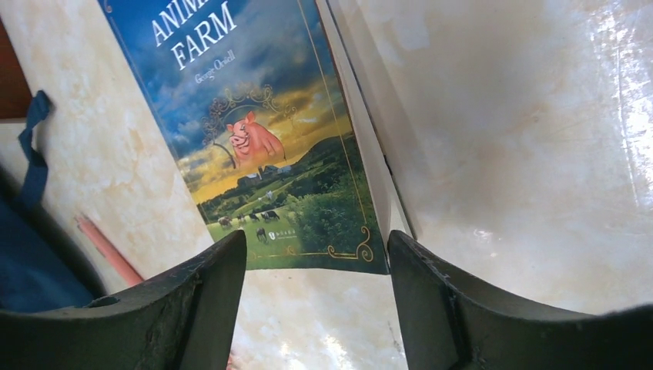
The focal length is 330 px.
How far ahead of the fingertips is the bag strap @ column 30, row 196, measured along the gripper's pointing direction? Report lengths in cm.
=> 16.3
Operator check: the bag strap @ column 30, row 196 left or right of TCP?
=> left
